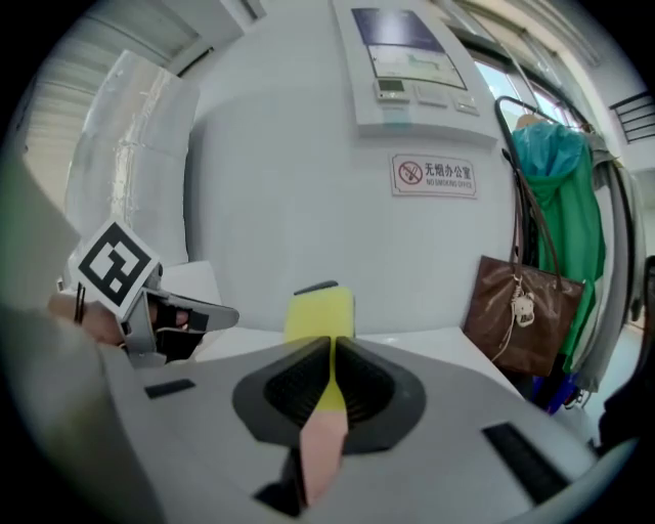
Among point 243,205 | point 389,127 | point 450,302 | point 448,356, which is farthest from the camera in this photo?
point 243,205

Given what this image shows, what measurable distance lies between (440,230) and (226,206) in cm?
64.2

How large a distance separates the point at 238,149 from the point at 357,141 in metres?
0.385

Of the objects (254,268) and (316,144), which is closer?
(316,144)

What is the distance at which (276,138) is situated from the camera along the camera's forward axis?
384mm

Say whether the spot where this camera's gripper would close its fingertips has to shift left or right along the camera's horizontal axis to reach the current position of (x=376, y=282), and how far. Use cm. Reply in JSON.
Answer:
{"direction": "right", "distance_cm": 12.4}

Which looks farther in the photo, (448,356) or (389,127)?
(389,127)

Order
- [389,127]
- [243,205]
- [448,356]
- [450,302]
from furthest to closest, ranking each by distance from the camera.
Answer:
[243,205], [450,302], [389,127], [448,356]

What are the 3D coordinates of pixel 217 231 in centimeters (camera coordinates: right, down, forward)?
(-38.7, -9.9, 45.3)

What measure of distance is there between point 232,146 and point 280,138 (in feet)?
0.623

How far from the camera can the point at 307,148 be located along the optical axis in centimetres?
37.7

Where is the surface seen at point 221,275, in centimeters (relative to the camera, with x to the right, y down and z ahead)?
(-37.1, 5.1, 45.8)

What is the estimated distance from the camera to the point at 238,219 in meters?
0.433

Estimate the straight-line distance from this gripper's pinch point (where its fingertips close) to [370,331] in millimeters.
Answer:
356

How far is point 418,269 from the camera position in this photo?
1.223 feet

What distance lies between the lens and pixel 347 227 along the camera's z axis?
0.391 meters

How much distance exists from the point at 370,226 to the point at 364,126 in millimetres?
263

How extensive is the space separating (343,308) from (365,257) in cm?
28.1

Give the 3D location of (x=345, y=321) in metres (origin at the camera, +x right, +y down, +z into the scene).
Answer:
(0.012, 0.050, 0.122)

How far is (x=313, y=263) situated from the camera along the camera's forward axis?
41.6 centimetres

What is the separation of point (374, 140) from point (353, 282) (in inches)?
15.44

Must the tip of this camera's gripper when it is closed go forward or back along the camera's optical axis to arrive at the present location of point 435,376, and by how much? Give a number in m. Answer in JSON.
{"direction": "back", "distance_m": 0.059}

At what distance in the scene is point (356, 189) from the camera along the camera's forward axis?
1.232 ft

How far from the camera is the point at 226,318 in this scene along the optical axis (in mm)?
165

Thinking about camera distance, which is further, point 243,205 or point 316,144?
point 243,205

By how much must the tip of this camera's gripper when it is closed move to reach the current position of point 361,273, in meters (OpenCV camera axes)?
(0.087, -0.019, 0.292)

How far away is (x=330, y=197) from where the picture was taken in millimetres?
388
